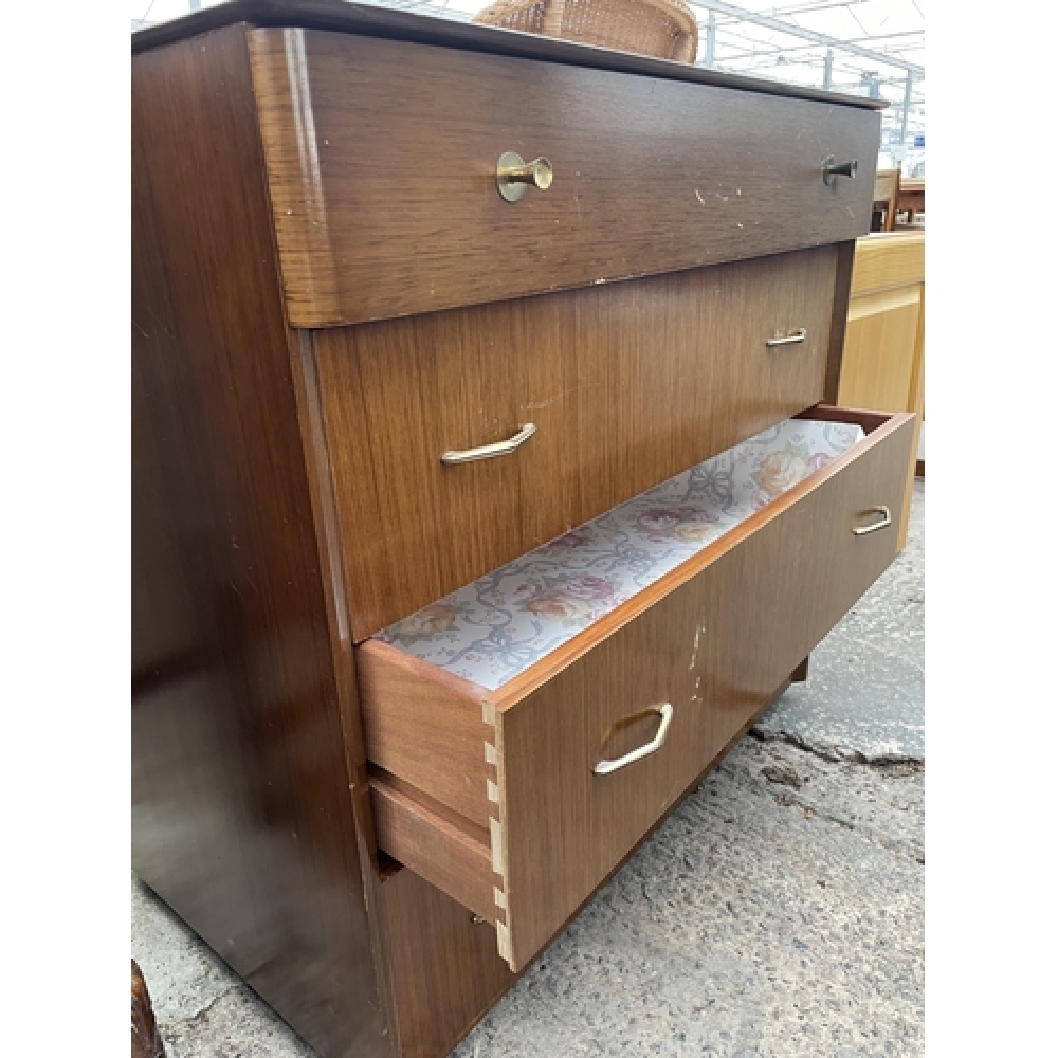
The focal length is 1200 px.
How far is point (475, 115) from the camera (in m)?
0.944
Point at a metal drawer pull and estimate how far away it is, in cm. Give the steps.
Pixel: (489, 447)
Edge pixels: (443, 462), (534, 432)
Span in pixels = sqrt((534 - 443)^2 + (462 - 432)^2) = 96 px
True span: about 8.4 cm
Depth = focal length * true span / span in pixels = 1200 * 8.4 / 96 = 105.0 cm
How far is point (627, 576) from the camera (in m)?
1.355
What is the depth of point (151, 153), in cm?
97.2
